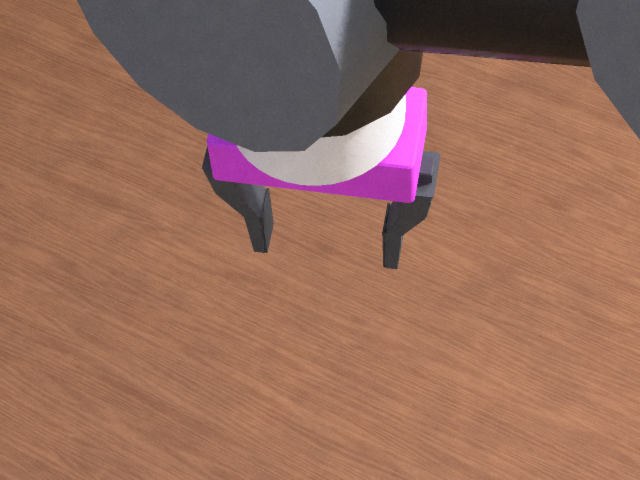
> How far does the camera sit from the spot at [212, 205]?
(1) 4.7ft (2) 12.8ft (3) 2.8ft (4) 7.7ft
(4)
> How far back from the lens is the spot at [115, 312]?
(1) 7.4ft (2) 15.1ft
(1)
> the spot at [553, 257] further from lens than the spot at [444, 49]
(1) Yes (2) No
(1)
